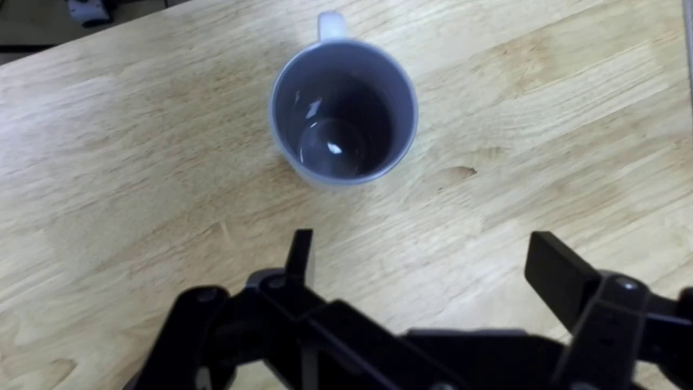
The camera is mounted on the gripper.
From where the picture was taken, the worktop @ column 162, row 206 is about 33.1 centimeters away.
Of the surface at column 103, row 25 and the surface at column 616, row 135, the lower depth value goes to the surface at column 616, row 135.
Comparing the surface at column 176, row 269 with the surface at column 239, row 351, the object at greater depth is the surface at column 176, row 269.
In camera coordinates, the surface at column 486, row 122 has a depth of 36.6 centimeters.
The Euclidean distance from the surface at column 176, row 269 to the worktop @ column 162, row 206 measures 5.4 centimeters.
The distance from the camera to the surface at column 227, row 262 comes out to 33.3 centimeters.
